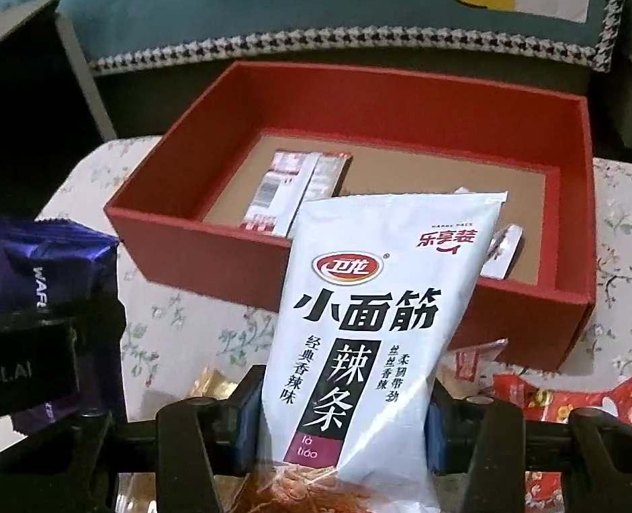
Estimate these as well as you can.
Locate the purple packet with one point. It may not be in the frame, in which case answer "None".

(41, 273)

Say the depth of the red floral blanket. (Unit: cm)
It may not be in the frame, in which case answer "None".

None

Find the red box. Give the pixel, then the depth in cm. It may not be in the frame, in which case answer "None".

(365, 105), 38.0 cm

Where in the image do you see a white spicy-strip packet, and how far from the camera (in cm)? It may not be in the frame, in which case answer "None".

(379, 340), 11.9 cm

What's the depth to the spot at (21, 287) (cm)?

That's 18.0 cm.

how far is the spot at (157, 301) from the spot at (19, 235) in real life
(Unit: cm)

Around 15.4 cm, point to point.

